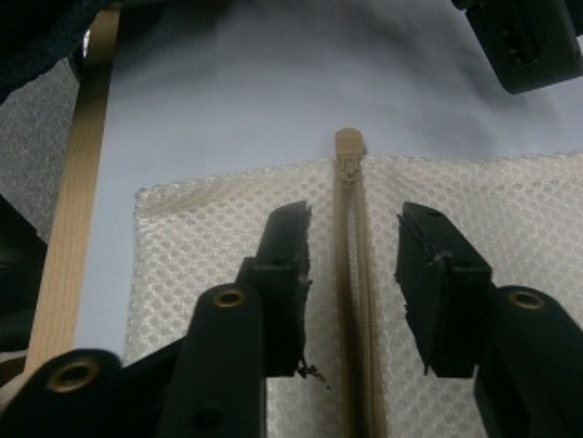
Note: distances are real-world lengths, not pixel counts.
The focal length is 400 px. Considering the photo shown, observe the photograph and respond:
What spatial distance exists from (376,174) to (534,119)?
0.07 metres

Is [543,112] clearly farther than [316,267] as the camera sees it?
Yes

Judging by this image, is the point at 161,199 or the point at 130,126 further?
the point at 130,126

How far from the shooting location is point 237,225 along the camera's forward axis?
135 mm

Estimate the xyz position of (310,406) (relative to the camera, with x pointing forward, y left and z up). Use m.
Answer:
(0.114, -0.006, -0.054)

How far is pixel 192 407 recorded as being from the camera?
0.05 metres

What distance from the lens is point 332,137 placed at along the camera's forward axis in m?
0.16

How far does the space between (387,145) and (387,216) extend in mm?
36

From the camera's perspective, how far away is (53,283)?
15.5 centimetres

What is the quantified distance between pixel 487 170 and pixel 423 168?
0.078ft

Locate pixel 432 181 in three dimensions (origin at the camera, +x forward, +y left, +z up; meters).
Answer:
(0.139, -0.051, 0.013)

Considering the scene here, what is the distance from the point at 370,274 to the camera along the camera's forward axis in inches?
4.94

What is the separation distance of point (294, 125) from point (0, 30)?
11.1 centimetres

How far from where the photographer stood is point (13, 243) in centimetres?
35.1

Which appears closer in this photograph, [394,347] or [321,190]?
[394,347]

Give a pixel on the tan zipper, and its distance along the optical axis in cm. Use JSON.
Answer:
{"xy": [352, 302], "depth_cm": 12.3}

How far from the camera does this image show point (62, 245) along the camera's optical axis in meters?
0.16

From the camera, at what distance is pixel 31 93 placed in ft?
3.19
